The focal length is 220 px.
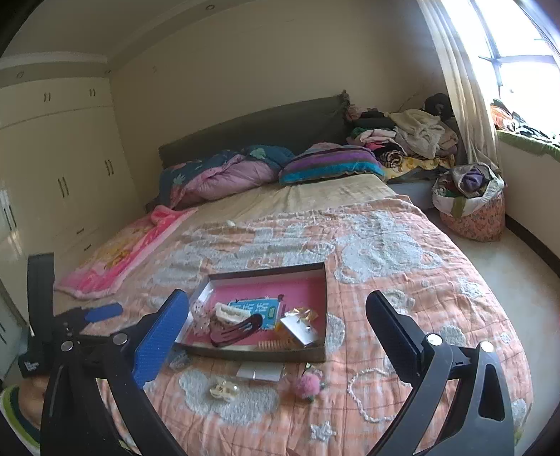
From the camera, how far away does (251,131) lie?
2.04 meters

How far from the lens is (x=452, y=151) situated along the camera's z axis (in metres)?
1.24

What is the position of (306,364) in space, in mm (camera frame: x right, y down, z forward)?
(40, 197, 272)

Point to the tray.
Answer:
[321, 283]

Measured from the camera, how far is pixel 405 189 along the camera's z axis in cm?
141.7

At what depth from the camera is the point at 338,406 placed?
0.21 m

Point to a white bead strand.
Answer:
(368, 394)

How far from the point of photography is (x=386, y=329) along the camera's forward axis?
8.5 centimetres

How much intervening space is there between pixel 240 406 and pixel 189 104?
8.954ft

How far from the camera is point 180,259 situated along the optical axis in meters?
0.74

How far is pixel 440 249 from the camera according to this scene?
429mm

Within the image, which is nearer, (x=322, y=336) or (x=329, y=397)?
(x=329, y=397)

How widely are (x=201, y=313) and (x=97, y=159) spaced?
9.137 ft

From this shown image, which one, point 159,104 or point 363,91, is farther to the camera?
point 159,104

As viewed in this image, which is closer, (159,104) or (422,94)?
(422,94)

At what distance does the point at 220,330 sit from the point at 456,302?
0.45 meters

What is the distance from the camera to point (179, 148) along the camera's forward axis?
86.53 inches

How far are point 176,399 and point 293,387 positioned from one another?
20.7 centimetres

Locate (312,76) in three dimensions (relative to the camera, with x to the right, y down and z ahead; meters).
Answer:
(0.336, -1.570, 1.871)
